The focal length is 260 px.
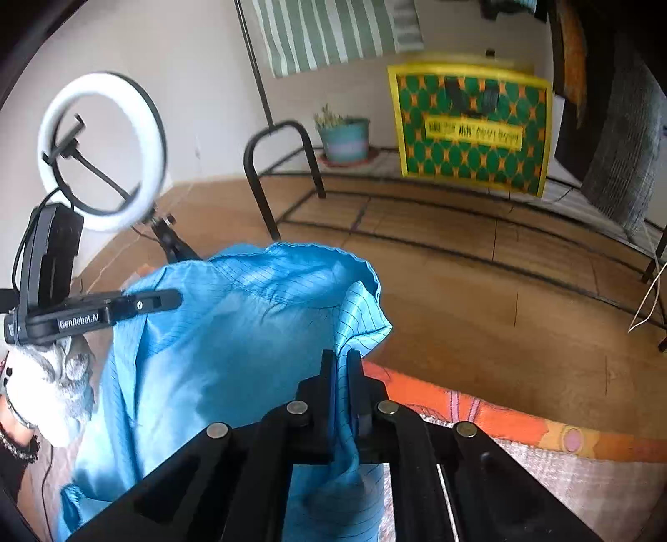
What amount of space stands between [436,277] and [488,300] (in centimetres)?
14.9

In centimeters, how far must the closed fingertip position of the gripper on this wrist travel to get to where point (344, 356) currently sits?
1.4

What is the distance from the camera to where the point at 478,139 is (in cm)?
38.8

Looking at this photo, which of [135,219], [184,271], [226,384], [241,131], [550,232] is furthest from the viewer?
[241,131]

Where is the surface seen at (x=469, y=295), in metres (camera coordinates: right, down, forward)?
(0.327, 0.014, 0.570)

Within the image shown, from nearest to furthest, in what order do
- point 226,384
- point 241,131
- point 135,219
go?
point 226,384 < point 135,219 < point 241,131

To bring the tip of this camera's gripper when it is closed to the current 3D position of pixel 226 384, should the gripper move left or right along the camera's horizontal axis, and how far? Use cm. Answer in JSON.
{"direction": "left", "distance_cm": 8.0}

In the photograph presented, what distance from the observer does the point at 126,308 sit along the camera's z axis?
155 mm

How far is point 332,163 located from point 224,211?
80.9cm

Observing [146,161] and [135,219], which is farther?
[135,219]

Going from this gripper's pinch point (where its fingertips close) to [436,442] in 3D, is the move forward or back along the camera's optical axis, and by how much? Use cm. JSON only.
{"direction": "back", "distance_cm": 6.2}

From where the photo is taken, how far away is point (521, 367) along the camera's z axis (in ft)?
1.39

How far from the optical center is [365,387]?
92 millimetres

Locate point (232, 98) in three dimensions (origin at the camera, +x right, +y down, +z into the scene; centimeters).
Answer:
(-57.5, -106.5, 105.5)

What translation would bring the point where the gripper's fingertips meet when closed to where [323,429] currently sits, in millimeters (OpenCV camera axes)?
(-5, 8, -55)

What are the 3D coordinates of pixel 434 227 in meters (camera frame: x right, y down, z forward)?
(0.308, -0.195, 0.745)

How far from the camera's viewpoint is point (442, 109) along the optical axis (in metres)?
0.38

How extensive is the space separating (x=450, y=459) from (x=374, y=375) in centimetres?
10.9

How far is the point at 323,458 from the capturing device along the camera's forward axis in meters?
0.07

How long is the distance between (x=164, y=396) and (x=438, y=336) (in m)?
0.51

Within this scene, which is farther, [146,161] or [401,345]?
[401,345]

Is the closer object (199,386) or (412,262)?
(199,386)

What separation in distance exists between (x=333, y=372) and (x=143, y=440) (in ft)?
0.63

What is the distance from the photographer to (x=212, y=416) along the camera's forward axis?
150 millimetres

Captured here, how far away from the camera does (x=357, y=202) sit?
0.92 metres

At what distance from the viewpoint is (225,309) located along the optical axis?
207 millimetres

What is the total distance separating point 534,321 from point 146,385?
0.71m
